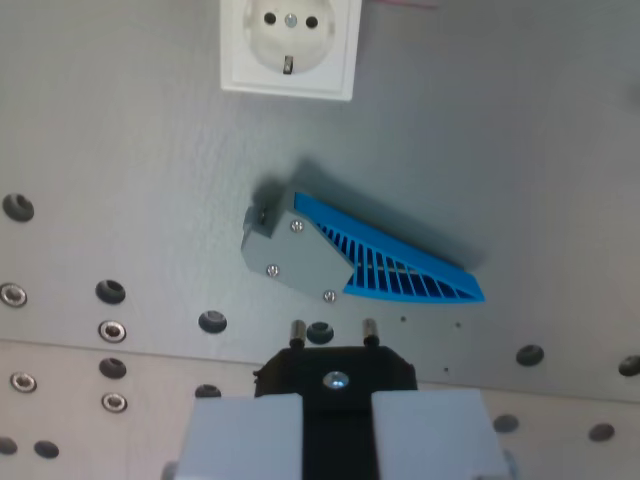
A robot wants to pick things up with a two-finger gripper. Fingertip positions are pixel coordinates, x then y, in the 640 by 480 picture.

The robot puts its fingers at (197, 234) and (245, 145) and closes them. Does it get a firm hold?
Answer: No

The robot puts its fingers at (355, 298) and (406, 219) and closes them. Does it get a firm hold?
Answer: Yes

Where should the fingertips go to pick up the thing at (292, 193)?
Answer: [[346, 177], [357, 303]]

